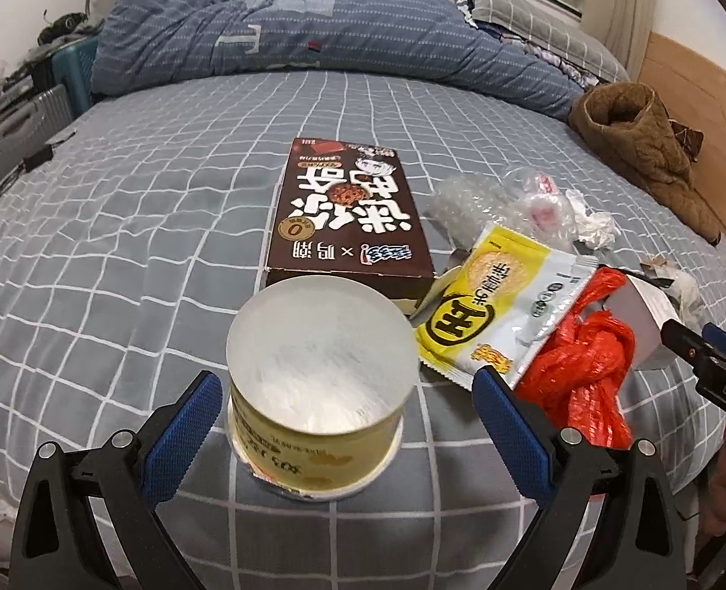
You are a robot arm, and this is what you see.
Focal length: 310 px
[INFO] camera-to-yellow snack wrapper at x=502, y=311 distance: 16.7 cm
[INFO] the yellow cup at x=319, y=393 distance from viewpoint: 8.9 cm
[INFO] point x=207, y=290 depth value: 18.3 cm
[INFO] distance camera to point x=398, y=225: 18.6 cm
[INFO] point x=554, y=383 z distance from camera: 12.3 cm
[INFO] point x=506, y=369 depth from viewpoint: 13.6 cm
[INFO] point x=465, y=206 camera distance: 23.1 cm
